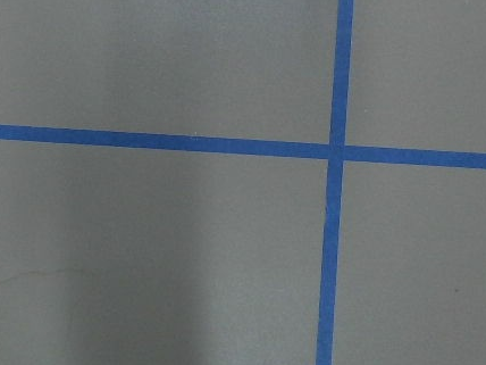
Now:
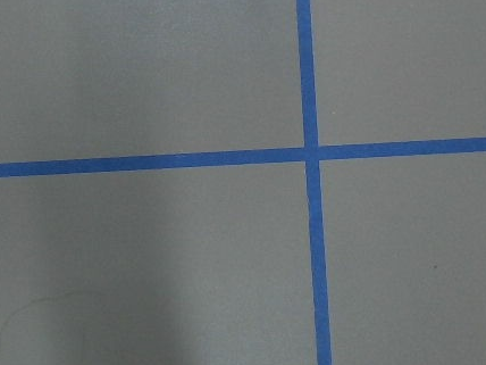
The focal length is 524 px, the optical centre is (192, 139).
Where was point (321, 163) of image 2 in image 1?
[345, 163]
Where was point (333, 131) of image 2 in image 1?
[361, 131]
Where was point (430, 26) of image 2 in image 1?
[484, 28]
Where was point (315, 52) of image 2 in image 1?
[353, 43]
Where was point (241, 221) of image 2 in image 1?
[251, 215]
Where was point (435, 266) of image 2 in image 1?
[455, 289]
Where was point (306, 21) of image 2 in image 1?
[347, 7]
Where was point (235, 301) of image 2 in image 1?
[234, 300]
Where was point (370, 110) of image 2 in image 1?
[406, 113]
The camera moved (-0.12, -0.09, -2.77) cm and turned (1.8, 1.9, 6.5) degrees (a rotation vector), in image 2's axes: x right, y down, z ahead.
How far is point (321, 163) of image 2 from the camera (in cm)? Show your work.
Same point in image 1: (345, 163)
Lens distortion: small
With the camera's turn undone = (345, 163) rotated by (-1.8, -1.9, -6.5) degrees = (329, 163)
Parallax in x = 329 - 321 = 8 px, too small to triangulate
Depth ~ 37.6 cm
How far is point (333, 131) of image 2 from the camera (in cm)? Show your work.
Same point in image 1: (361, 131)
Lens distortion: small
With the camera's turn undone = (361, 131) rotated by (-1.8, -1.9, -6.5) degrees = (341, 130)
Parallax in x = 341 - 333 = 8 px, too small to triangulate
Depth ~ 37.7 cm
